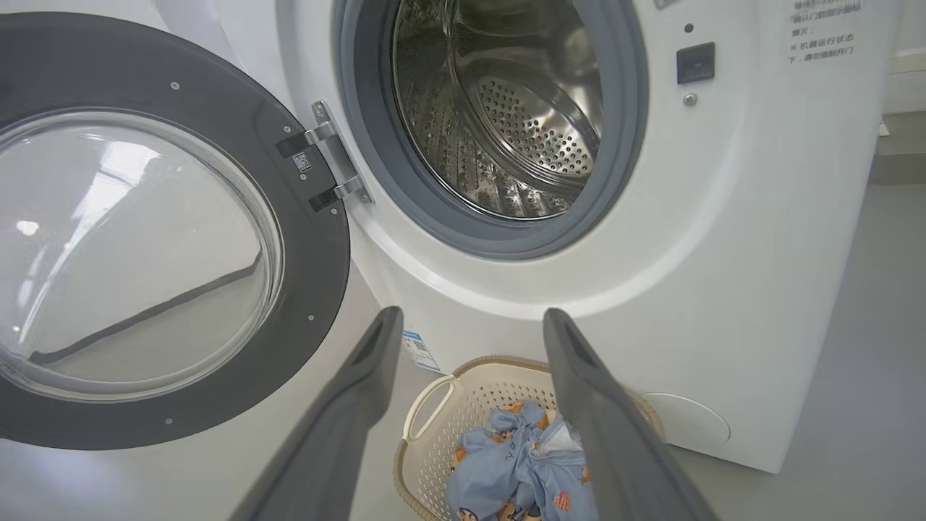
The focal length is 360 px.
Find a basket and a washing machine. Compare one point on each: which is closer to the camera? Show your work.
Basket: at (496, 380), depth ≈ 52.1 cm
Washing machine: at (680, 156), depth ≈ 25.8 cm
Depths: 25.8 < 52.1
Closer to the camera: washing machine
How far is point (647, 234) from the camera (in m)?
0.309
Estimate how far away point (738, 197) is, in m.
0.238
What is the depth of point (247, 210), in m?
0.389
